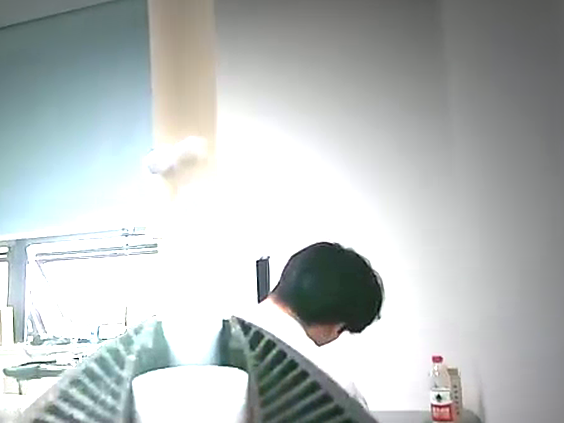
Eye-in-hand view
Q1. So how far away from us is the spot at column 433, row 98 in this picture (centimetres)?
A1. roughly 185 centimeters

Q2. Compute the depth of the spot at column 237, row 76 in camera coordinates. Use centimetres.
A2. roughly 206 centimeters

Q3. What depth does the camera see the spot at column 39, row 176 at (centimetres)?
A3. roughly 225 centimeters

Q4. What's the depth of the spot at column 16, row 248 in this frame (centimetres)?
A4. roughly 225 centimeters

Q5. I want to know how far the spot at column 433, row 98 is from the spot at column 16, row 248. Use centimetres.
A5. roughly 168 centimeters

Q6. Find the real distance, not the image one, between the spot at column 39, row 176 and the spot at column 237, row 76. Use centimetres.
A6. roughly 90 centimeters

